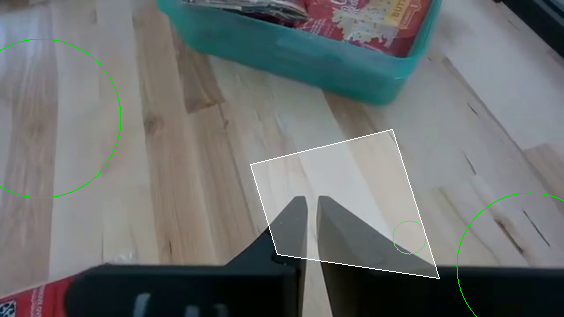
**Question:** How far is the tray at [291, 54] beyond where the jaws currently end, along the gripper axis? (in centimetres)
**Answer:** 18

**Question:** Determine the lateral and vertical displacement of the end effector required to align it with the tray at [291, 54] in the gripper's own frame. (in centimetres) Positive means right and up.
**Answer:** (-1, 6)

